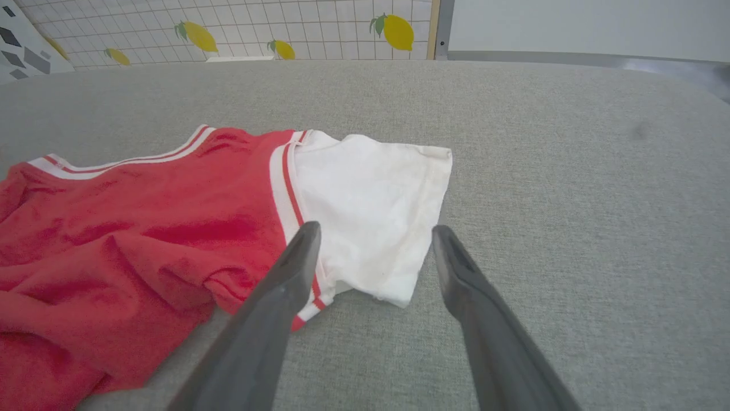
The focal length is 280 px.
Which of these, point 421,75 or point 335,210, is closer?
point 335,210

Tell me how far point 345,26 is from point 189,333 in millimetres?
826

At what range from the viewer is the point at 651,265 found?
157 millimetres

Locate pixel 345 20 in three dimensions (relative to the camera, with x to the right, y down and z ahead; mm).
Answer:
(-56, -492, 748)

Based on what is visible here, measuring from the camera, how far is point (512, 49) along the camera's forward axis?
0.93 m

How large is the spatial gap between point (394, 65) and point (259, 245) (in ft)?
0.87

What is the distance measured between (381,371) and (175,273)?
10.9 cm

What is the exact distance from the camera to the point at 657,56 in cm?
88.1

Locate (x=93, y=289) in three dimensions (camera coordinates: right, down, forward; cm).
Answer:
(-12.9, 4.0, 12.7)

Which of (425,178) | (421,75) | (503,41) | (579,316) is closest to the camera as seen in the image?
(579,316)

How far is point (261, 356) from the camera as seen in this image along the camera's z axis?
0.06m

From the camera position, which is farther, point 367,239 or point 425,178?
point 425,178

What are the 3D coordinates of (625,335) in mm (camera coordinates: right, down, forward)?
(130, 67, 137)

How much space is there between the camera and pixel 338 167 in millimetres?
200

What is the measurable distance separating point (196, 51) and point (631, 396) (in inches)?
44.91

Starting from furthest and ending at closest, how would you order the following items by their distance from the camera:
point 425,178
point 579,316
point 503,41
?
point 503,41 > point 425,178 > point 579,316

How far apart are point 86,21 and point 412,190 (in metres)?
1.23

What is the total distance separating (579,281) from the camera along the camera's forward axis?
0.503 ft

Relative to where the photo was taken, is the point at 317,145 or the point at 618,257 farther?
the point at 317,145

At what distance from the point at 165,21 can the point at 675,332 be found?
1.17 metres

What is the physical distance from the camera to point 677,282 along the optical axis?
0.495ft

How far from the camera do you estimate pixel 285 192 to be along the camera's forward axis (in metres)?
0.18

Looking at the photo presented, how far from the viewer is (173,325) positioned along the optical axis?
0.450ft
